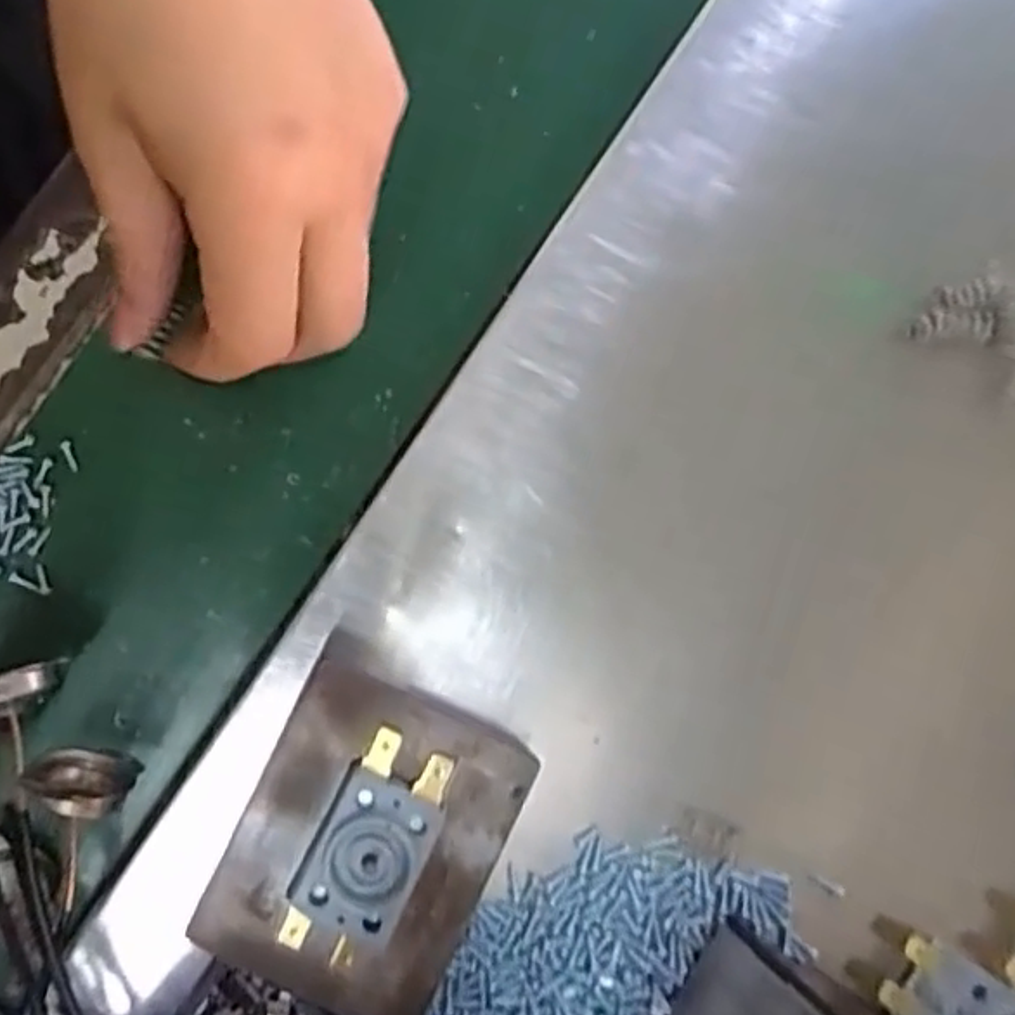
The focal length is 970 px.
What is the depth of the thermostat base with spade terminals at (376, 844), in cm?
24.4
